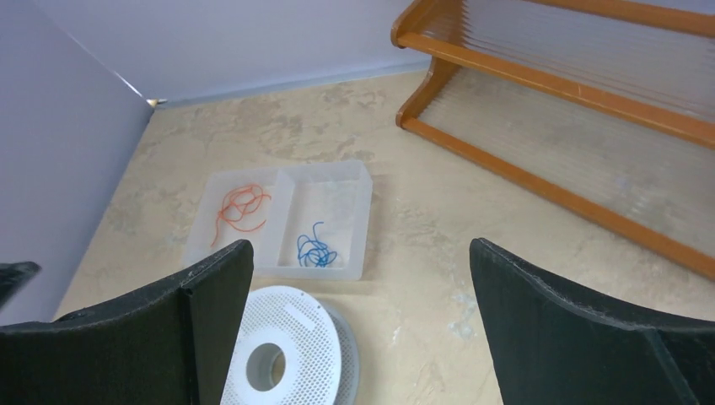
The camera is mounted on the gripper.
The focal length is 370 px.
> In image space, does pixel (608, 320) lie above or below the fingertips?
below
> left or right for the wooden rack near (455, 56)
right
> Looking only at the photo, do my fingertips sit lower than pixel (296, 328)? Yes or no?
no
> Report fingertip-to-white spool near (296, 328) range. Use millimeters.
340 millimeters
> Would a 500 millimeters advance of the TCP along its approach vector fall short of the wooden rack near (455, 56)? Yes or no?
no
